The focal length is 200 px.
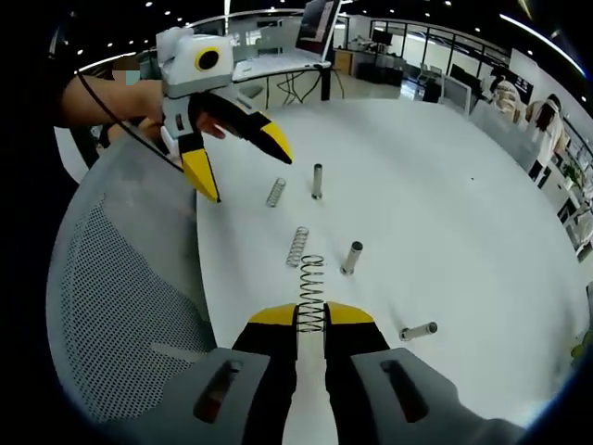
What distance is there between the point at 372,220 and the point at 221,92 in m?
0.260

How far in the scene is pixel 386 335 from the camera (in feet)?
0.579

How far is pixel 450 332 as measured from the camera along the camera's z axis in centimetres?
16.5

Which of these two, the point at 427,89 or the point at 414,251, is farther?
the point at 427,89

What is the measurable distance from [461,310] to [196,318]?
351 mm

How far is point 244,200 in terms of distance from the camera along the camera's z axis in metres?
0.298

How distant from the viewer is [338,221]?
27.4 cm

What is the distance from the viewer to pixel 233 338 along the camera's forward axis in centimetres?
17.5

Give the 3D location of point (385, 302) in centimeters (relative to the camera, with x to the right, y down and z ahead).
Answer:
(9.5, 9.7, 20.0)

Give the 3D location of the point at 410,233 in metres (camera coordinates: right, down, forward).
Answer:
(0.157, 0.020, 0.261)

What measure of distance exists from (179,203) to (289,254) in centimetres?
20.1

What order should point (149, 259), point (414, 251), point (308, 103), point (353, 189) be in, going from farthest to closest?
point (308, 103), point (353, 189), point (414, 251), point (149, 259)

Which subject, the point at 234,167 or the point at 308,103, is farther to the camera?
the point at 308,103

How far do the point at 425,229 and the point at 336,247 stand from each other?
15.0cm

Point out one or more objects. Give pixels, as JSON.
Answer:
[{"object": "grey mesh chair", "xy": [119, 306]}]

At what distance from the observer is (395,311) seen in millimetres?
193

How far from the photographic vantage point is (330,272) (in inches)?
8.93

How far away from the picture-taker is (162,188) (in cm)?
24.6
